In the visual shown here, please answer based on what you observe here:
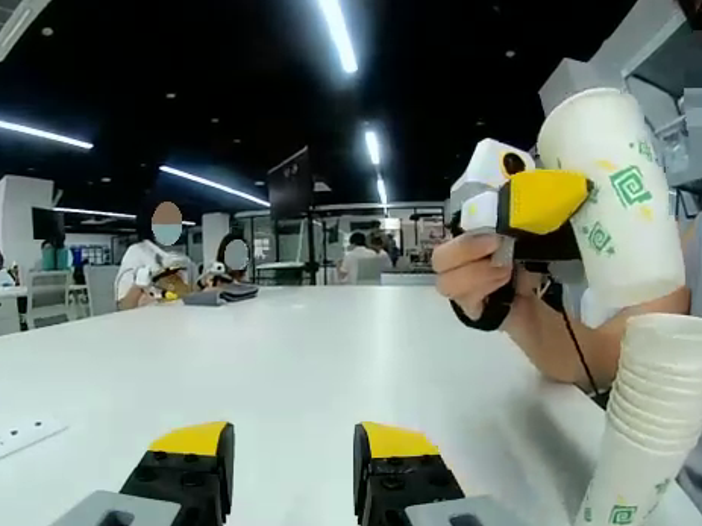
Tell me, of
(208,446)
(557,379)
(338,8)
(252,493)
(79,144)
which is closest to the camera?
(208,446)

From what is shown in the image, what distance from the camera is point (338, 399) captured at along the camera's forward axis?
1.185 ft

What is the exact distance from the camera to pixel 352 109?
3712 mm

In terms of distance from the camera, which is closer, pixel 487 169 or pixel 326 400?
pixel 487 169

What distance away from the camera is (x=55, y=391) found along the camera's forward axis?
263 mm

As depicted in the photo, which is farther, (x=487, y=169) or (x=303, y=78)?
(x=303, y=78)

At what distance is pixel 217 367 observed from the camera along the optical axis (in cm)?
45.6

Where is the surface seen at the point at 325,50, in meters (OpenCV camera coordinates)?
(-0.161, -1.961, 2.497)

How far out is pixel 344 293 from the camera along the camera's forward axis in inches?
56.12

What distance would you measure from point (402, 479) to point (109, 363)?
0.549 meters

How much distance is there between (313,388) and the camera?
0.391 metres

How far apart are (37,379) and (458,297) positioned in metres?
0.557

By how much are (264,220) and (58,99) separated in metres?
4.225

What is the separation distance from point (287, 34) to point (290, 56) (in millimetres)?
359

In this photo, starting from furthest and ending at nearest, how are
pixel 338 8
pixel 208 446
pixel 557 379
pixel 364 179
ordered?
pixel 364 179 > pixel 338 8 > pixel 557 379 > pixel 208 446

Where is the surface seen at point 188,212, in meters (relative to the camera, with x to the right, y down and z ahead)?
(-2.974, -0.967, 5.378)

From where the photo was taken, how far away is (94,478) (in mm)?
144

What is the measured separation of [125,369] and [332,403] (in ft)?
1.123

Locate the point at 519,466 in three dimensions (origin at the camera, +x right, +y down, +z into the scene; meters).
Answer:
(0.148, 0.162, 0.201)

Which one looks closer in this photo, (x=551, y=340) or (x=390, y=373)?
(x=551, y=340)

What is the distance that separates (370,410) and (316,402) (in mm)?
67

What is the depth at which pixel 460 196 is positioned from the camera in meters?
0.242

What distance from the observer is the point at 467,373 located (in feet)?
1.420
